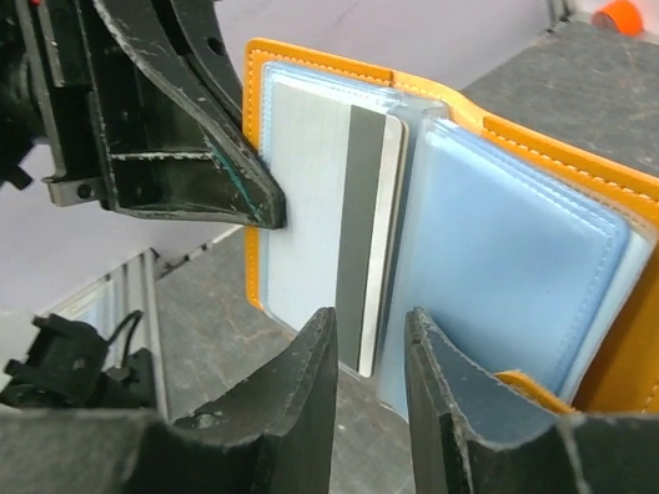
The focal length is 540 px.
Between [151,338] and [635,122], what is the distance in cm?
60.5

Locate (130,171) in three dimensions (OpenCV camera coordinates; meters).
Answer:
(-0.077, -0.029, 0.217)

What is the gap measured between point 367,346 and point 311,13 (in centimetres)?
64.1

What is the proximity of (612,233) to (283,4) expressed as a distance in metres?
0.68

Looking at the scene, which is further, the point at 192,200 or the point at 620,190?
the point at 192,200

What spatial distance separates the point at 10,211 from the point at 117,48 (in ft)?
2.06

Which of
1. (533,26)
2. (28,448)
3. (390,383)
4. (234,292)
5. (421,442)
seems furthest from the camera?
(533,26)

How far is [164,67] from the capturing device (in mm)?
195

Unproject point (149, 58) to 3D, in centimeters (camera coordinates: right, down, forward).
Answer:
(-6.2, -6.6, 19.4)

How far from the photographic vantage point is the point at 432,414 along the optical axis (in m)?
0.08

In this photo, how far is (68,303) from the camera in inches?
32.28

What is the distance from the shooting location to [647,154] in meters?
0.51

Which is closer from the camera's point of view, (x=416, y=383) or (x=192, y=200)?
(x=416, y=383)

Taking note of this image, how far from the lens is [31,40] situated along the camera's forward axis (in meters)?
0.21

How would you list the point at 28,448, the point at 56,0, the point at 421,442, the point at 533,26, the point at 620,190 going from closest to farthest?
the point at 28,448 → the point at 421,442 → the point at 620,190 → the point at 56,0 → the point at 533,26

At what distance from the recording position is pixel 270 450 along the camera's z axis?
56 millimetres

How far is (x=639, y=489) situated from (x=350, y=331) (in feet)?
0.47

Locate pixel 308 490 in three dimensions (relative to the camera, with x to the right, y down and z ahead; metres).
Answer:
(-0.003, 0.036, 0.080)

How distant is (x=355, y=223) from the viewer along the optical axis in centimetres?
15.9

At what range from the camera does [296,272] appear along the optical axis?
187 millimetres

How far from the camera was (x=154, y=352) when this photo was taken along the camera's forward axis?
650 millimetres

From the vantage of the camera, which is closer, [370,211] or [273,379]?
[273,379]

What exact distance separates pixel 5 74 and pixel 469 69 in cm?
69.5
